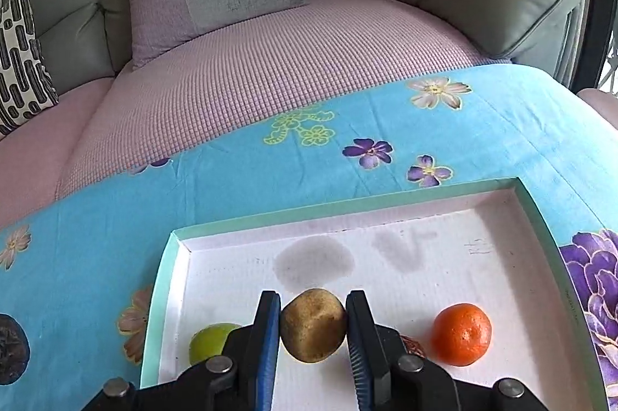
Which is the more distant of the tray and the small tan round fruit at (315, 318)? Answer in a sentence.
Of the tray and the small tan round fruit at (315, 318), the more distant from the viewpoint is the tray.
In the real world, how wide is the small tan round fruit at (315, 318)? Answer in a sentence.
The small tan round fruit at (315, 318) is approximately 2.6 cm in width.
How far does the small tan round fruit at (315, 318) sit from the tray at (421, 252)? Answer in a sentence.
Measured point to point, the tray at (421, 252) and the small tan round fruit at (315, 318) are 16.1 cm apart.
